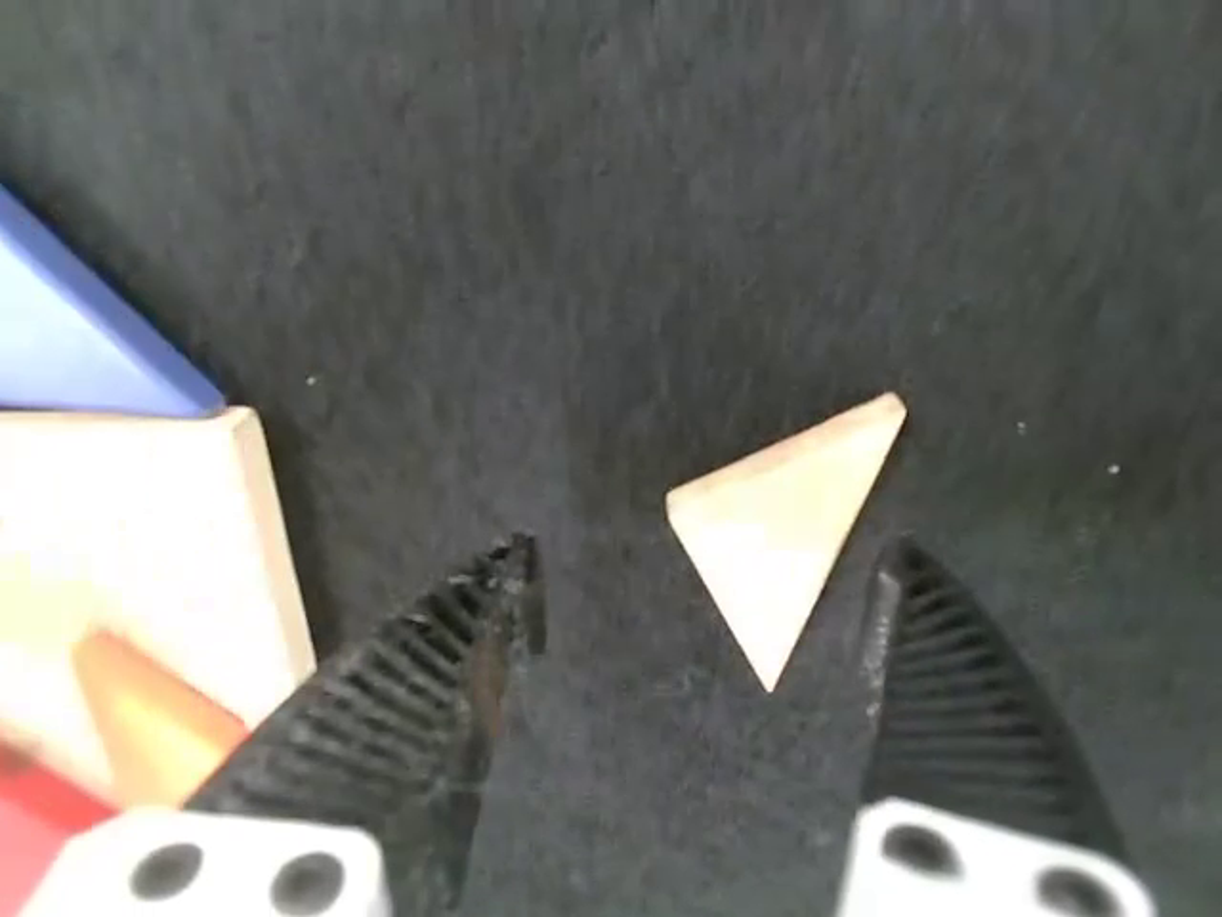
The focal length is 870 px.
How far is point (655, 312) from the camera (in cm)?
11.7
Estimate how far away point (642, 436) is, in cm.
12.4
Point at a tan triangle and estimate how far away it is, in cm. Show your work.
Position in the image: (760, 526)
Endpoints: (700, 478), (840, 547)
Size in pixels = sqrt((840 - 700)^2 + (547 - 478)^2) = 156 px
Physical size: about 2.2 cm
Depth = focal length * physical size / size in pixels = 870 * 2.2 / 156 = 12.3 cm
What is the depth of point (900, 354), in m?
0.12
